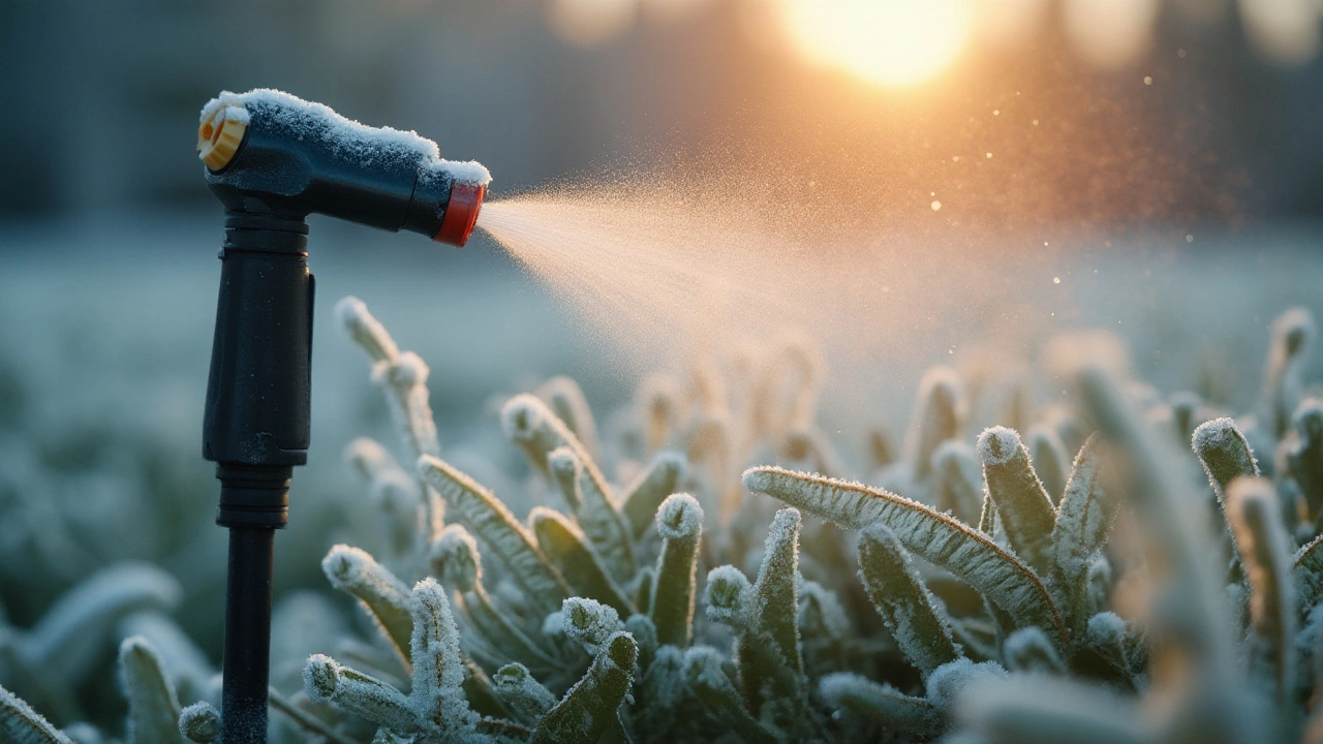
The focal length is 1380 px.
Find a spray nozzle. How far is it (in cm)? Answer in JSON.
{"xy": [332, 168], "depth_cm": 55.5}
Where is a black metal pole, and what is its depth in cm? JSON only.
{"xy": [258, 434], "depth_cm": 55.4}
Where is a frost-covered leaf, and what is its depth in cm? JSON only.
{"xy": [918, 539], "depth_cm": 52.6}
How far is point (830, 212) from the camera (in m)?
0.727
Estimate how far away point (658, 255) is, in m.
0.710
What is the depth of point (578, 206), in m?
0.702
